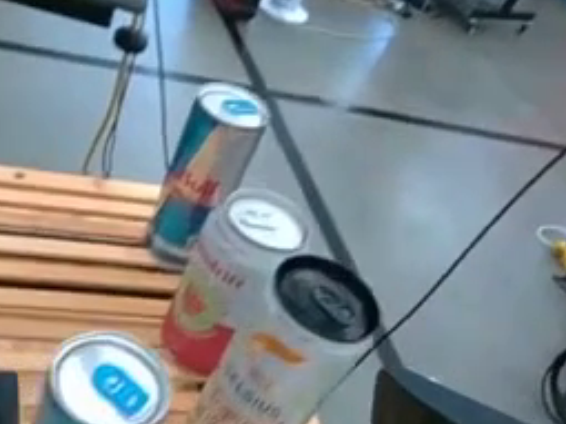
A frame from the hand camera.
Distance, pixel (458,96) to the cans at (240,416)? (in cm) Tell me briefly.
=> 365 centimetres
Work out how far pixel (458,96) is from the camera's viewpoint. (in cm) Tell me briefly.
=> Looks like 385 centimetres.
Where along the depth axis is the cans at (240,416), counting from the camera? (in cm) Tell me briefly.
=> Depth: 37 centimetres.
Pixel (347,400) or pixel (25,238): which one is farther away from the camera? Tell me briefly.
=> Looks like pixel (347,400).
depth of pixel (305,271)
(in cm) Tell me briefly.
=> About 36 centimetres from the camera.
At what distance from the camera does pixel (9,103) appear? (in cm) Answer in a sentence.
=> It's roughly 229 centimetres from the lens.
